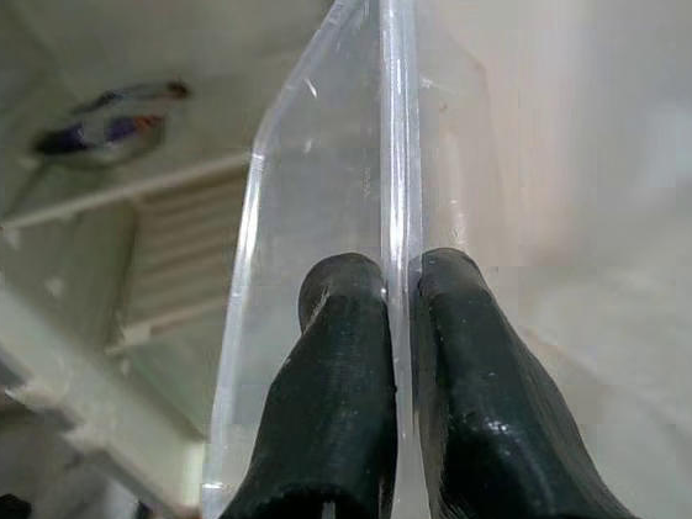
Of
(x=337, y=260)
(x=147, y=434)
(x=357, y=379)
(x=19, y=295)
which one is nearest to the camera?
(x=357, y=379)

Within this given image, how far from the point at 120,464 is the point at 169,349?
117mm

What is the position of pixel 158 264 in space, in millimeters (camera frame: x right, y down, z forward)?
(-214, 5, 580)

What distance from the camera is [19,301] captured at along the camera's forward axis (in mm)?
419

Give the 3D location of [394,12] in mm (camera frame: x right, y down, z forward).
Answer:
(12, -59, 118)

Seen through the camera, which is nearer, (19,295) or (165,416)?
(19,295)

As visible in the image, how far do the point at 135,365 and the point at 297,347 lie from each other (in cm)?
51.5

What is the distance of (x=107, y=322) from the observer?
52.5 centimetres

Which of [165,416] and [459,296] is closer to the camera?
[459,296]

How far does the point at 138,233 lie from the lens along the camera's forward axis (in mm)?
629

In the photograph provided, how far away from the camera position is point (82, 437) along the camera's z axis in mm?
464

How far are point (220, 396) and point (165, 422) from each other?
447mm

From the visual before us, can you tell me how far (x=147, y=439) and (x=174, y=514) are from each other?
0.372ft

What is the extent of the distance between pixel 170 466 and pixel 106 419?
0.121m

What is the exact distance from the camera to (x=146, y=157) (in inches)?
17.28

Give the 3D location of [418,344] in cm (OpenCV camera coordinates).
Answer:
(1.2, 1.3, 7.9)

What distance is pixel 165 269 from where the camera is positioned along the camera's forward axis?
56.9cm

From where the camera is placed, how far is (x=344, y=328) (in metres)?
0.069

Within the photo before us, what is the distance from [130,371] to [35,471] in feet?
2.226

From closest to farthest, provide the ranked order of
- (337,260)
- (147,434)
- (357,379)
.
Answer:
(357,379)
(337,260)
(147,434)

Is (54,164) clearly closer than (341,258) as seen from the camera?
No

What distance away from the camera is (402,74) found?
0.110 metres

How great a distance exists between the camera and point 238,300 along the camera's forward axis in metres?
0.202
